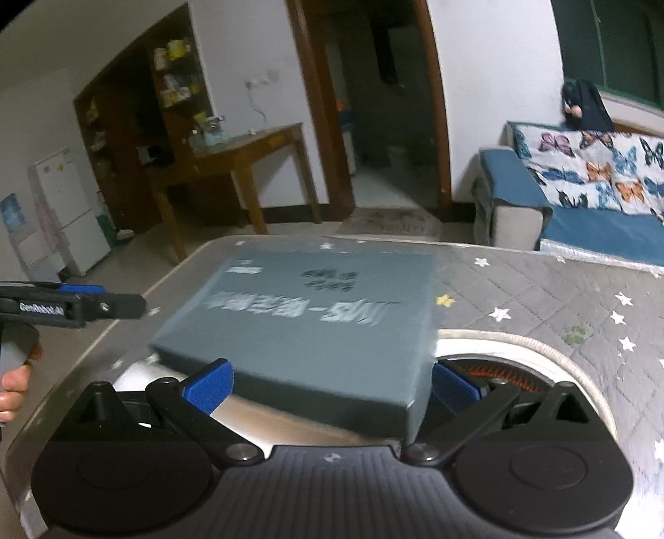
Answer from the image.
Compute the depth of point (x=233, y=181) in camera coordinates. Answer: 235.4 cm.
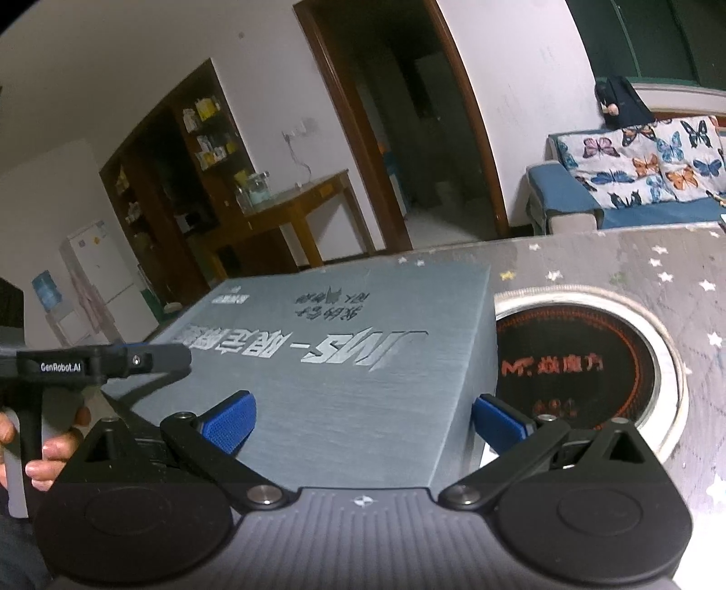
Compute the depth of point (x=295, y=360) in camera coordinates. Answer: 16.6 cm.
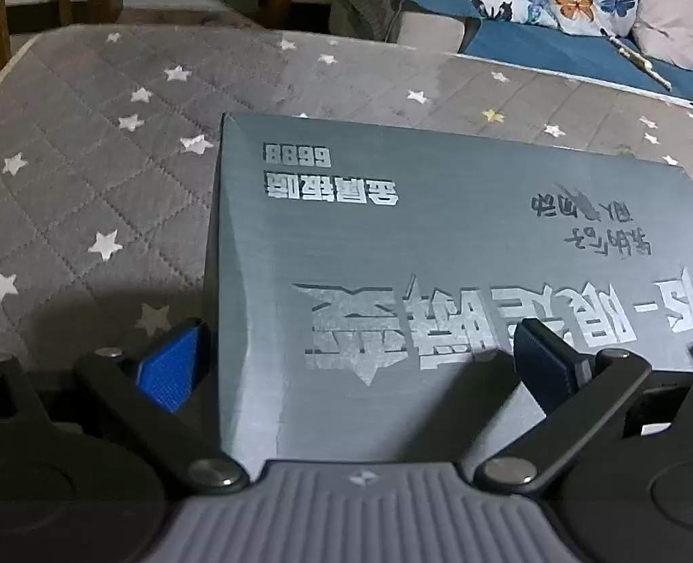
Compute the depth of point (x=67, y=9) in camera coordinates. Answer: 164.6 cm.
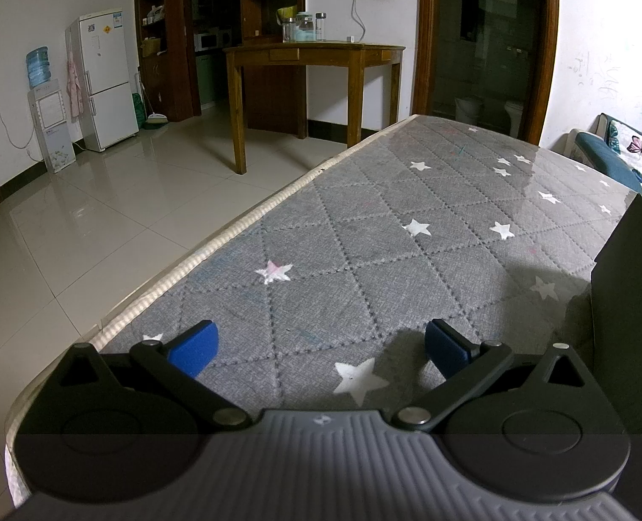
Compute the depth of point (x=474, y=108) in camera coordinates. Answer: 274.1 cm.
